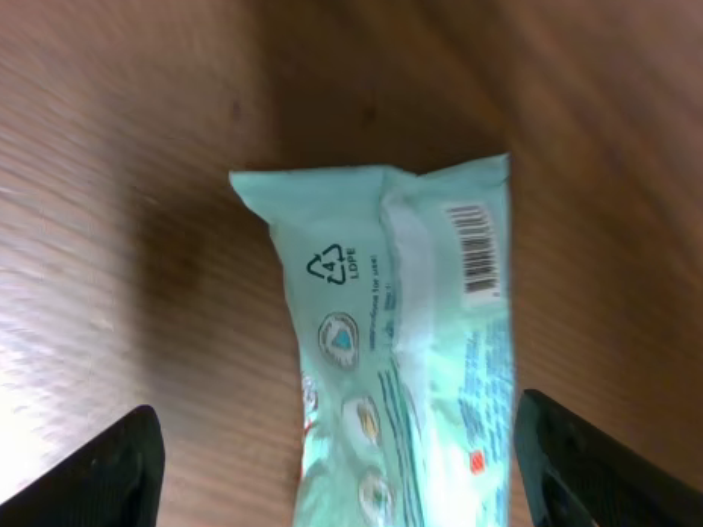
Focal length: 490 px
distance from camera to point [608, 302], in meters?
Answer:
About 0.187 m
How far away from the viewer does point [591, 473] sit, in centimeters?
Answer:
About 7.1 cm
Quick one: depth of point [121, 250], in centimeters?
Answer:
About 12.0 cm
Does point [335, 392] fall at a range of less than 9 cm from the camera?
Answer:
Nope
